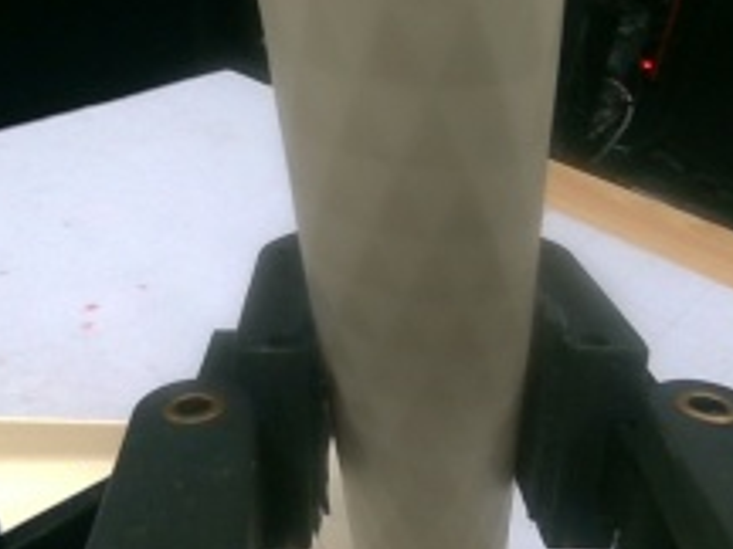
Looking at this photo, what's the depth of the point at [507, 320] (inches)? 2.9 in
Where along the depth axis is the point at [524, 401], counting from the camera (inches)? 3.3 in
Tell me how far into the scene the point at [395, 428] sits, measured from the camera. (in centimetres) 8.0 cm
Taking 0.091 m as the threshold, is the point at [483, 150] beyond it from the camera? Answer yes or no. no
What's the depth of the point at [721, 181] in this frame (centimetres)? 174.5 cm
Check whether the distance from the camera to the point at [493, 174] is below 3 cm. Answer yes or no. no
